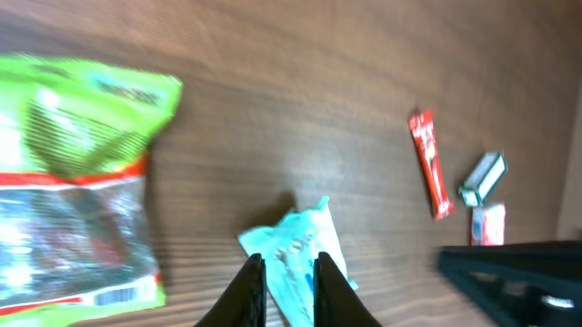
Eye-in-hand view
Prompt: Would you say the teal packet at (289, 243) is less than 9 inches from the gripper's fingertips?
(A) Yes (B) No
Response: A

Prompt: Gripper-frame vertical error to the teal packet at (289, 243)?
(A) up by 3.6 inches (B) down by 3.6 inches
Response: B

